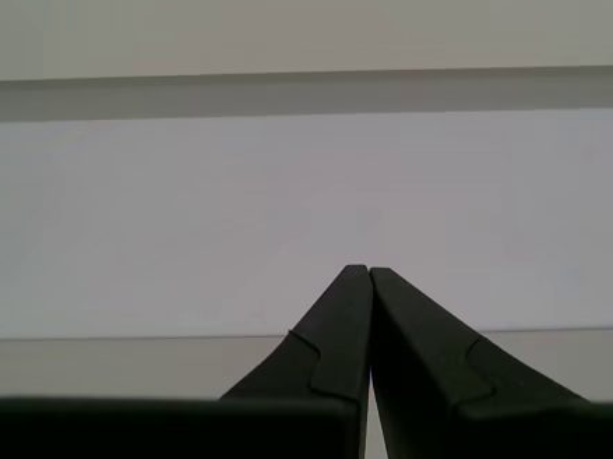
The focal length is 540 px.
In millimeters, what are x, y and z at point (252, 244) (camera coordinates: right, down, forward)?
(-51, 14, 522)

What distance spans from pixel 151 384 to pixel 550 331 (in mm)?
391

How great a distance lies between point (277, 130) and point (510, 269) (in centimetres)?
26.2

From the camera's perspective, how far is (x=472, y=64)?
42.0 centimetres

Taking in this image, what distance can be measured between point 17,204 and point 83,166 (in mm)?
77

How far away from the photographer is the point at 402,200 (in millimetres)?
497

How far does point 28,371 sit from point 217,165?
0.270m

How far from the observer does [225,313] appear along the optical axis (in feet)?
1.819

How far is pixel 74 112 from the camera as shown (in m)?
0.468

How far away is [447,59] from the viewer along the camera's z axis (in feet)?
1.370

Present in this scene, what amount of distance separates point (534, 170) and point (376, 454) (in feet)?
0.927

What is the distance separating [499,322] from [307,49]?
335 millimetres

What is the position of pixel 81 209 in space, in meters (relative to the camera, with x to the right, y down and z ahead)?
(-0.210, -0.019, 0.510)

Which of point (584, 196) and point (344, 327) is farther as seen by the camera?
point (584, 196)

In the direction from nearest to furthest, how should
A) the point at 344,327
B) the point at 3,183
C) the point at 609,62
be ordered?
the point at 344,327, the point at 609,62, the point at 3,183

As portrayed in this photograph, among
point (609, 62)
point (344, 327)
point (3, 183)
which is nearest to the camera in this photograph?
point (344, 327)

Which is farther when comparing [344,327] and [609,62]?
[609,62]

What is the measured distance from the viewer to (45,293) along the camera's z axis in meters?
0.549

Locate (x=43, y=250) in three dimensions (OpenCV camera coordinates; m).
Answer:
(-0.252, 0.020, 0.528)

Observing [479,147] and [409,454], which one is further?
[479,147]

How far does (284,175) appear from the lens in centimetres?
49.0

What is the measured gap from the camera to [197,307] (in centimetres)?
55.3

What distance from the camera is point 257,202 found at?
502 mm
